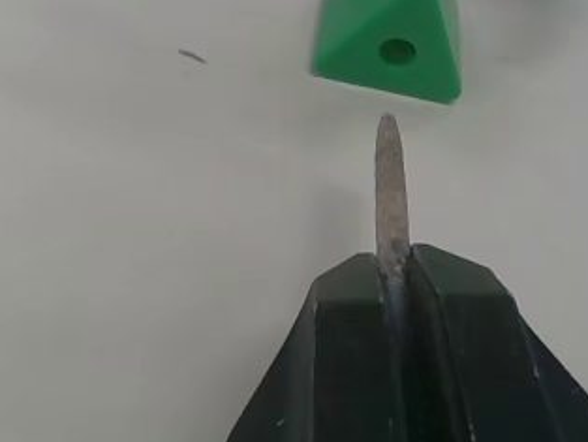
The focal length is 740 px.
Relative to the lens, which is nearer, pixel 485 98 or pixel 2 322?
pixel 2 322

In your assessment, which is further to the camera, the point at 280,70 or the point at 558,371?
the point at 280,70

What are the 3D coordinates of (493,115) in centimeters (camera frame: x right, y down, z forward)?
(4.4, -2.3, 16.0)

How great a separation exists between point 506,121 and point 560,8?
1.83 inches

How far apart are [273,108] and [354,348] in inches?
3.46

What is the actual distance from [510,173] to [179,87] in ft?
0.230

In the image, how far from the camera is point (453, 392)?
0.216ft

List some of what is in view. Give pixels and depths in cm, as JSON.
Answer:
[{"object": "green block", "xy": [389, 17], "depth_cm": 14.4}]

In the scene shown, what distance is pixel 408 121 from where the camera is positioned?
155 mm

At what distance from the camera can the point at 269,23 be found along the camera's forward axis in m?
0.164

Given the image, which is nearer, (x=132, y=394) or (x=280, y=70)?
(x=132, y=394)

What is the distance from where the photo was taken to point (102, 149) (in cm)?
13.9

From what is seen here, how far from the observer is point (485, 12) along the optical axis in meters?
0.179

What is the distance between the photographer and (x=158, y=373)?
0.118 meters

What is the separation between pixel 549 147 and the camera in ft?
0.518

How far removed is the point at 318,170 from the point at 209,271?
31 mm

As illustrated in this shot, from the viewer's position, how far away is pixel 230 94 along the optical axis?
0.495ft

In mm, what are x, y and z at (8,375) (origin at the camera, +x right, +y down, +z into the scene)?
(-43, 23, 114)
